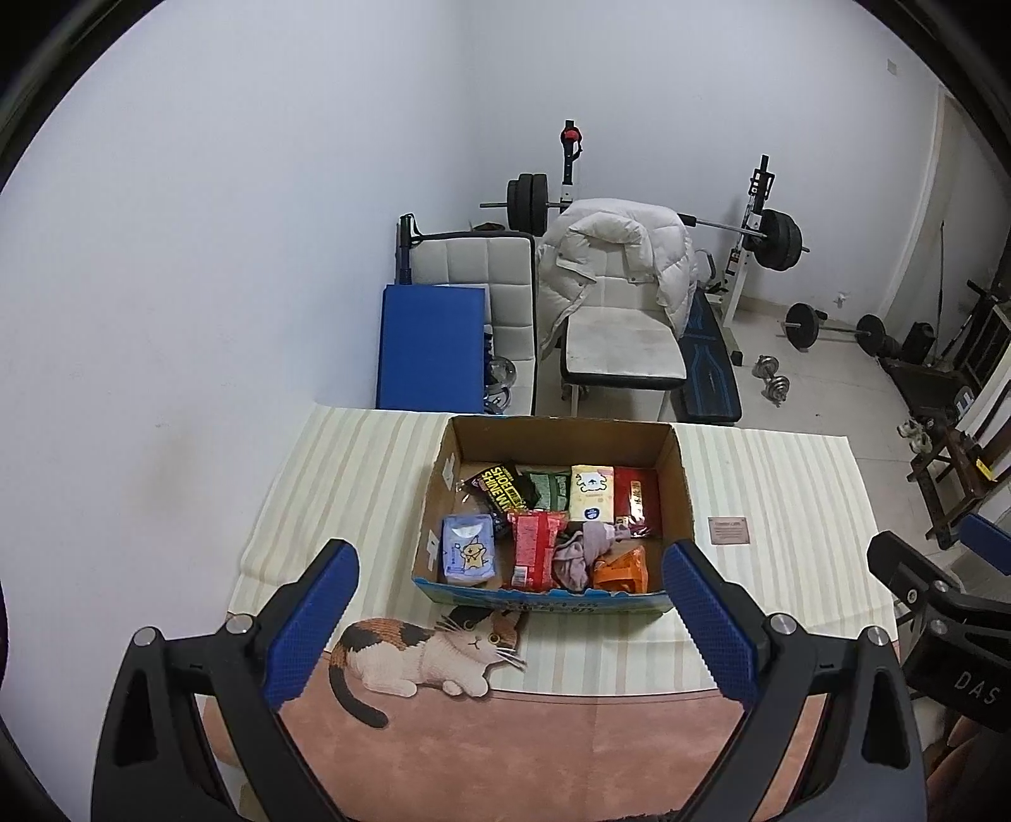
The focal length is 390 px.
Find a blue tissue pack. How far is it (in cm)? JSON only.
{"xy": [466, 549], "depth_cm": 49.8}
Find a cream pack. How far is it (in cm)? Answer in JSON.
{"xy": [592, 494], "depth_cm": 52.5}
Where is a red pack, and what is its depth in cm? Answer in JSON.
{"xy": [536, 549], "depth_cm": 47.9}
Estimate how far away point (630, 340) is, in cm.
128.1
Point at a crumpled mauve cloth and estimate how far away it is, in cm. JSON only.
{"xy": [583, 549], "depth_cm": 47.2}
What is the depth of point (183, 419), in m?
0.386
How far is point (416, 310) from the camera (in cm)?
100.5
